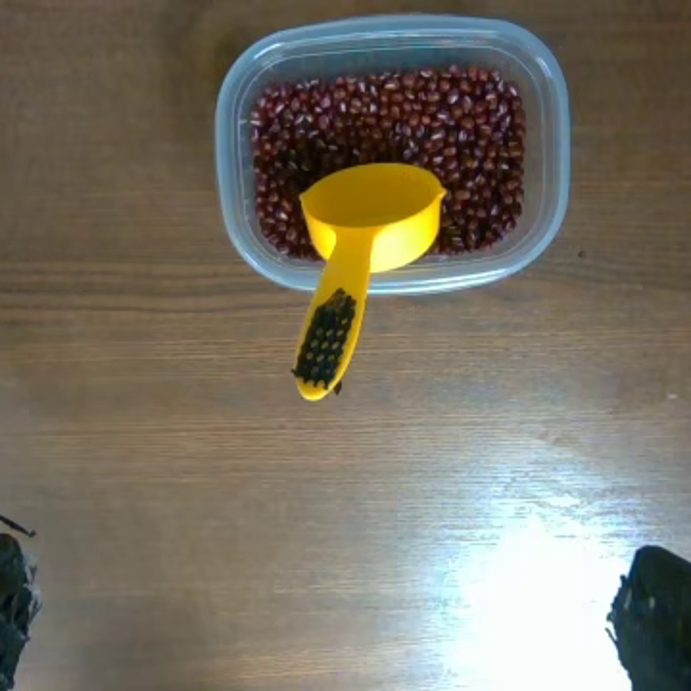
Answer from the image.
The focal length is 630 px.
Query: the yellow scoop located at 371,204 relative to the jaws, all three axes please
(Unit: mm) Roughly is fine.
Result: Right 17 mm, up 12 mm, forward 211 mm.
Query: In 3D, how far are the fingertips from the bowl located at 398,41? (Unit: mm) Roughly is fine.
Result: 252 mm.
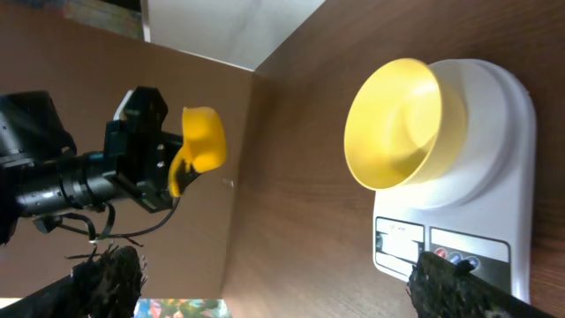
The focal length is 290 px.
Query: In 3D, how far are the fingertips from the white scale located at 457,215? (Unit: mm) Roughly is fine.
Result: 216 mm.
